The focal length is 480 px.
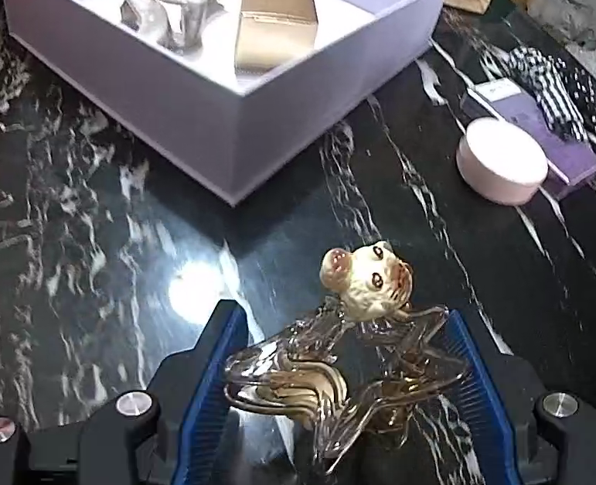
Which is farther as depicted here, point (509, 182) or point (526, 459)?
point (509, 182)

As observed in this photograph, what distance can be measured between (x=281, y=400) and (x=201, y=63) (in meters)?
0.222

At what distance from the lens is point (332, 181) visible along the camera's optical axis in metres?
0.228

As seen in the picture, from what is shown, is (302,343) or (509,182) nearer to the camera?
(302,343)

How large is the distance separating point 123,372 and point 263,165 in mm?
110

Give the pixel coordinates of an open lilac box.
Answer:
(221,100)

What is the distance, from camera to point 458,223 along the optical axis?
0.225 meters

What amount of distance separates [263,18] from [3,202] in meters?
0.165

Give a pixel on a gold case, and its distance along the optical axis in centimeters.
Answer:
(277, 22), 23.9 centimeters

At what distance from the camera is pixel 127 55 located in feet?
0.631

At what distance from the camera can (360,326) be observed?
10.7 centimetres

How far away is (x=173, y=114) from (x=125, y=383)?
112 mm

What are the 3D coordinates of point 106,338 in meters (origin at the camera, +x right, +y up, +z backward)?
(-0.071, -0.037, -0.165)

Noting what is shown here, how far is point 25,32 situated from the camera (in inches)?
9.75

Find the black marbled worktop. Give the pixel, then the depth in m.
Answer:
(51, 223), 0.188 m

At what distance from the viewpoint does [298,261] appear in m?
0.199

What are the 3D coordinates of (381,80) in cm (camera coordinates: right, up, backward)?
(5.1, 10.0, -27.7)

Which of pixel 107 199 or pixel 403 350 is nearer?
pixel 403 350

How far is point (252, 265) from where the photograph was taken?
19.4cm

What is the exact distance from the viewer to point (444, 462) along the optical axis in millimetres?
154
